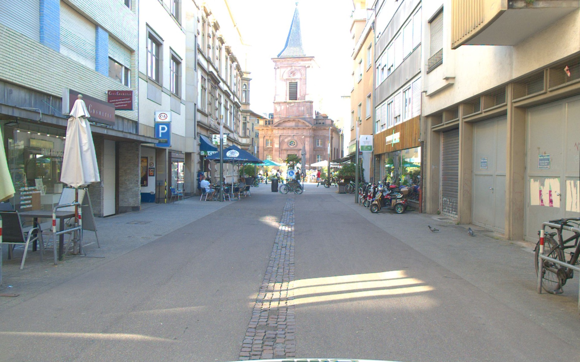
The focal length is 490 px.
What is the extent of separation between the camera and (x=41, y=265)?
8.04 m

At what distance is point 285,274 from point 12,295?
3.80 m

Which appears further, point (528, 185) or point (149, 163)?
point (149, 163)

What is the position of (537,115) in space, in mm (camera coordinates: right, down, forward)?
(5698, -1396, 11431)

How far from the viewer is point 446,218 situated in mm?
16861

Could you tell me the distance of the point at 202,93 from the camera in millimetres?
32987

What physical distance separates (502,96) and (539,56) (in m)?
2.77

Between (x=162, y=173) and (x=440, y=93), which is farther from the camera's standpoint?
(x=162, y=173)

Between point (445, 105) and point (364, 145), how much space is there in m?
14.5

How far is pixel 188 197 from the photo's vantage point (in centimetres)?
2847

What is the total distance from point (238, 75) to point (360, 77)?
17.6 m

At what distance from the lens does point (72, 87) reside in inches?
524

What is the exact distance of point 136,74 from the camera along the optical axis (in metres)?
18.7

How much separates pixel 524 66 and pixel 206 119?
25.8 metres

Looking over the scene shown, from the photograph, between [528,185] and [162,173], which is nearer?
[528,185]

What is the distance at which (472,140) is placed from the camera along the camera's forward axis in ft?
50.5

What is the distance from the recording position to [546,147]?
11042 millimetres

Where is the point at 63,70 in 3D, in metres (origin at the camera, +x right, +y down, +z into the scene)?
(-6.06, -2.70, 12.78)

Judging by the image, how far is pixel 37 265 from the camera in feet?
25.9

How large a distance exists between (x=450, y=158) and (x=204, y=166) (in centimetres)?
1997

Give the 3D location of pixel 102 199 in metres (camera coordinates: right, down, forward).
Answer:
(-6.21, 0.66, 15.73)

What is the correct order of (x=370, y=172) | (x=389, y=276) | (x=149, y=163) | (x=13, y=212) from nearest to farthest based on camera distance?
(x=389, y=276)
(x=13, y=212)
(x=149, y=163)
(x=370, y=172)

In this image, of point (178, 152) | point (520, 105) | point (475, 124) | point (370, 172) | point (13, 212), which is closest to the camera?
point (13, 212)
